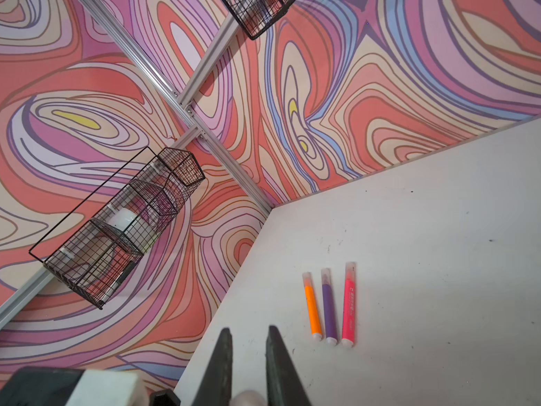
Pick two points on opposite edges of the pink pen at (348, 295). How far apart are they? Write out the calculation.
Physical size ≈ 13.2 cm
Opposite edges: (348, 346), (349, 262)
Size in the image = √((349 − 348)² + (346 − 262)²) = 84 px
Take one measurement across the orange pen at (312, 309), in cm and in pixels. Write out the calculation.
Physical size ≈ 13.1 cm
Opposite edges: (305, 272), (318, 341)
Size in the image = √((318 − 305)² + (341 − 272)²) = 70 px
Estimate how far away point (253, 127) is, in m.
0.709
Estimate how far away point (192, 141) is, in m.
0.779
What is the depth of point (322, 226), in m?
0.562
